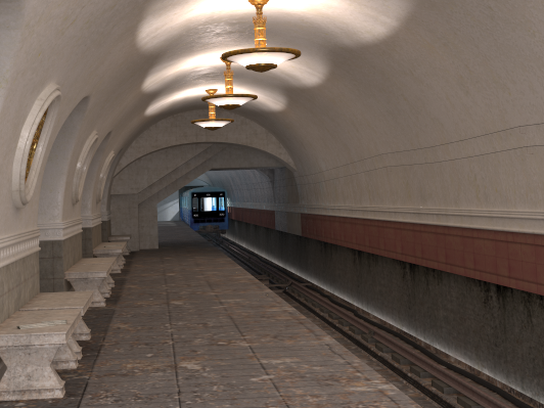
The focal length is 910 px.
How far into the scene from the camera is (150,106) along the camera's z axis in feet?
66.0

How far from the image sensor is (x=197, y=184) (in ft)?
212

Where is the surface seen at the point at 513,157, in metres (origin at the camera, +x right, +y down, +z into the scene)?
(2.80, -0.54, 10.74)

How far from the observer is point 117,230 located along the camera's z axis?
88.3 ft

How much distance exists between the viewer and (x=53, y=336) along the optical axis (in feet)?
23.0

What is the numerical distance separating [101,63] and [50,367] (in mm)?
4496

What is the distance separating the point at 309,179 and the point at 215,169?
17.4 feet

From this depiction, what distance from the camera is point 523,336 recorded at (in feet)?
37.0

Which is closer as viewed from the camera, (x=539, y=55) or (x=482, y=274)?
(x=539, y=55)

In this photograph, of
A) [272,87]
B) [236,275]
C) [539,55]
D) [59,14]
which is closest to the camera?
[59,14]

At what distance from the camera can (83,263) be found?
1475 cm

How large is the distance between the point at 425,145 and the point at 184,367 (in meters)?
6.79

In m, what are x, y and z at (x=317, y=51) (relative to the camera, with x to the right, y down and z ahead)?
(0.72, -2.41, 14.30)

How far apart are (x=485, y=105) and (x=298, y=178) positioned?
15.5 meters

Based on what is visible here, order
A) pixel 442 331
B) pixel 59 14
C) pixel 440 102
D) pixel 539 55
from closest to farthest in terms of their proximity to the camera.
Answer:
pixel 59 14, pixel 539 55, pixel 440 102, pixel 442 331

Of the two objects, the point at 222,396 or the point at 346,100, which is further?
the point at 346,100

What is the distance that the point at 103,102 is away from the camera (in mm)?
13286

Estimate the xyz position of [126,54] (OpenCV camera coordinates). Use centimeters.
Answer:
(-187, -192, 1146)

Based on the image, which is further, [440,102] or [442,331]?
[442,331]

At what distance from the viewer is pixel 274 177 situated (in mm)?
32267

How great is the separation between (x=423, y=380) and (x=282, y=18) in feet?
17.3

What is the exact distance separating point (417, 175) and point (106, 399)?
343 inches

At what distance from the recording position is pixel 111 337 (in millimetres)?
10022
